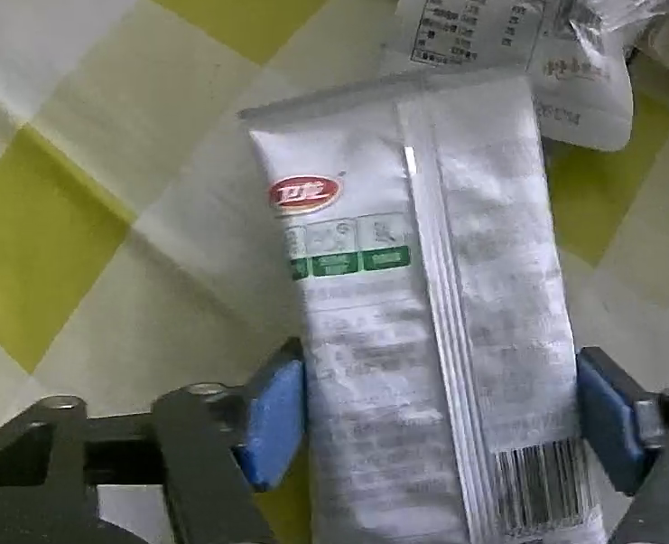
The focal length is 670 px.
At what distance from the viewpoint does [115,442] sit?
0.096 m

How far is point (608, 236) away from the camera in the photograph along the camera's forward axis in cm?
16.5

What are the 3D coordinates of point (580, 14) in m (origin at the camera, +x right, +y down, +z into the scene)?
(0.057, -0.060, 0.143)

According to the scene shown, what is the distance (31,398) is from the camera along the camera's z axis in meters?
0.169

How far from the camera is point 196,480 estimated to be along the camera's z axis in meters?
0.082

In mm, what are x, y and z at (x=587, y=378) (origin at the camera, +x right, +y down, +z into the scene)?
(49, 22, 125)

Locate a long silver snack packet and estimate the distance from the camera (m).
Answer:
(416, 247), 0.136 m

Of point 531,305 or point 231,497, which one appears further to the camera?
point 531,305

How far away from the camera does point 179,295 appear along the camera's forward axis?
0.566 feet

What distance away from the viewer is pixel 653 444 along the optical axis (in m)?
0.094

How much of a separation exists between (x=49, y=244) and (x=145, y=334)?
40mm

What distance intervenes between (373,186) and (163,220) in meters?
0.067

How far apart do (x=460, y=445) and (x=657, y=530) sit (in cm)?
6.8

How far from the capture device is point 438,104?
138mm

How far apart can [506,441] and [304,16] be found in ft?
0.439

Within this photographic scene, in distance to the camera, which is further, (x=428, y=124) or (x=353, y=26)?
(x=353, y=26)

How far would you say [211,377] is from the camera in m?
0.167

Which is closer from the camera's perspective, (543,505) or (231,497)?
(231,497)
